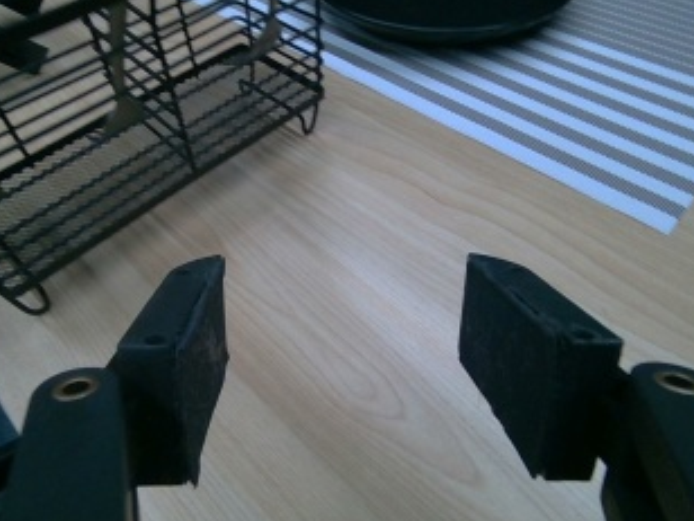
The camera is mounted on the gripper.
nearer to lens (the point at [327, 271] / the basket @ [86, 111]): the point at [327, 271]
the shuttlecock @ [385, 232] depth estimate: no shuttlecock in view
